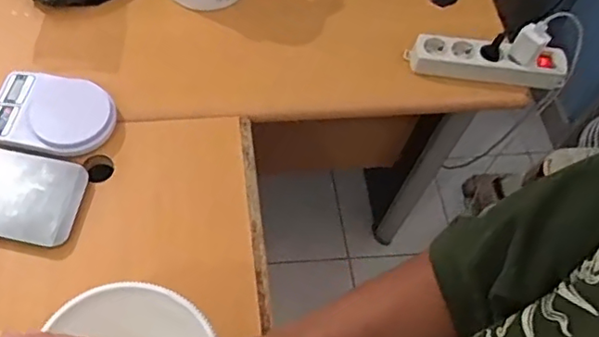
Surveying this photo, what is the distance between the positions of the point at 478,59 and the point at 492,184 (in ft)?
2.674

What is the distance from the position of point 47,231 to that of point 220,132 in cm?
29.7

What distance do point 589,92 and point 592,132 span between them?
0.452 meters

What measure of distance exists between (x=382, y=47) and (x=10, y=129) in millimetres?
631

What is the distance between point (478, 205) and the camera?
5.668 ft

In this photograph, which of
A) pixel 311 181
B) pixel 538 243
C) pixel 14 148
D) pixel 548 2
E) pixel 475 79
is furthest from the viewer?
pixel 548 2

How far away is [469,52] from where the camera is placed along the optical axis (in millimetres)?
1009

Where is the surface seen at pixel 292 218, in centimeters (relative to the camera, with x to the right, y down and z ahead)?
(-2.4, 13.6, 155.9)

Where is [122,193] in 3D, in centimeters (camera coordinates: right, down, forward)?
(-26.9, 3.7, 85.7)

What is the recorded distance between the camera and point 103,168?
85.0 cm

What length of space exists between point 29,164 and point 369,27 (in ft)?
2.060

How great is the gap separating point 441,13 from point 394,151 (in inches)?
20.55

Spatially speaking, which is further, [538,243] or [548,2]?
[548,2]

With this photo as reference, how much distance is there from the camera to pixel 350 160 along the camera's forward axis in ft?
5.332

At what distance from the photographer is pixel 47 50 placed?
3.170 ft

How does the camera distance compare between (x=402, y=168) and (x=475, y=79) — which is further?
(x=402, y=168)

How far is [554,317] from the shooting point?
0.315 meters

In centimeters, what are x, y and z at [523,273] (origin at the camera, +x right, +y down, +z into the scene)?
(12.7, 6.2, 36.3)

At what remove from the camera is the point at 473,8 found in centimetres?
111.1

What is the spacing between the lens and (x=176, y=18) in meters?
1.009

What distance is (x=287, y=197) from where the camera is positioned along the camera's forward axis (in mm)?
1535

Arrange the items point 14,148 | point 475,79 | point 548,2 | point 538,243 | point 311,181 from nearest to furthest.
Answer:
1. point 538,243
2. point 14,148
3. point 475,79
4. point 311,181
5. point 548,2

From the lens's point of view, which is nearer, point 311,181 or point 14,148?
point 14,148
